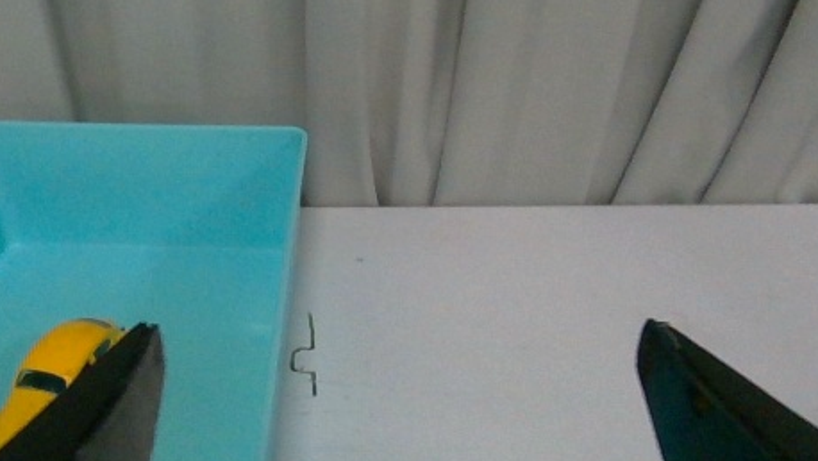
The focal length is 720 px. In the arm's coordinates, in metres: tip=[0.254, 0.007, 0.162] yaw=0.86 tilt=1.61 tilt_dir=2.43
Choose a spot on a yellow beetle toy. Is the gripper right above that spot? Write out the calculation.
Yellow beetle toy: pixel (43, 376)
Going straight down, the gripper lands: below the picture
Gap right in the picture ≈ -0.153 m
Gap up in the picture ≈ 0.206 m
Picture right, in the arm's axes = (cos(yaw), sin(yaw)) = (cos(0.86), sin(0.86)) = (0.652, 0.758)
Picture up, in the arm's axes = (-sin(yaw), cos(yaw)) = (-0.758, 0.652)
Move = gap right · picture right + gap up · picture up = -0.153 · (0.652, 0.758) + 0.206 · (-0.758, 0.652) = (-0.256, 0.018) m
Target = tip + move = (0.254, 0.007) + (-0.256, 0.018) = (-0.002, 0.025) m
Distance to move = √((-0.256)² + 0.018²) = 0.257 m
Lined up (within 0.02 m)? 0.257 ≥ 0.02, so no
